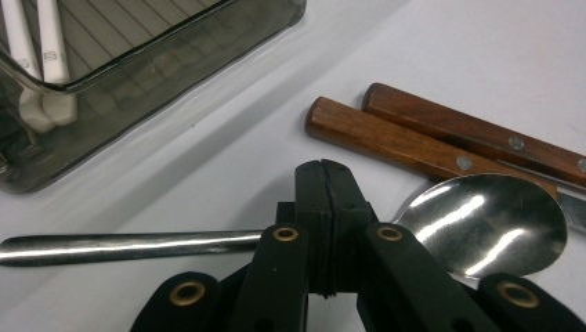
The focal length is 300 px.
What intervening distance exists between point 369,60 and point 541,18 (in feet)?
0.346

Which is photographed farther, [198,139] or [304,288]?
[198,139]

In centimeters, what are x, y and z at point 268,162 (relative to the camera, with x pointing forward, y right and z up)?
(11.9, -0.9, 0.1)

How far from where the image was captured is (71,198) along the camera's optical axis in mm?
108

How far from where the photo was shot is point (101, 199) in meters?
0.109

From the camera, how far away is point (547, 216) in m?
0.098

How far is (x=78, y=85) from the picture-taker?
0.297 ft

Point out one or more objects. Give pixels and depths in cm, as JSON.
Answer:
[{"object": "spoon", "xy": [484, 222], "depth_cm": 10.2}]

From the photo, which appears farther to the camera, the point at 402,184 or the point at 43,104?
the point at 402,184

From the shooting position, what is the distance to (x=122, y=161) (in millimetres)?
115

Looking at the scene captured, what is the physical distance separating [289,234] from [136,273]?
62 mm

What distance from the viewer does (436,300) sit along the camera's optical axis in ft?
0.162

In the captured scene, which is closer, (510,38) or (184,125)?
(184,125)

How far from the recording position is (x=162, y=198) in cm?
11.0

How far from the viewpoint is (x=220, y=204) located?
0.364ft

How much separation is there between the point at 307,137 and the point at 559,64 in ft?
0.448

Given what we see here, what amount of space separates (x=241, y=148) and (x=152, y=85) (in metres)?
0.040

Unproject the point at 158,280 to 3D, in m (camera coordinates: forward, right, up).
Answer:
(0.099, -0.044, -0.038)
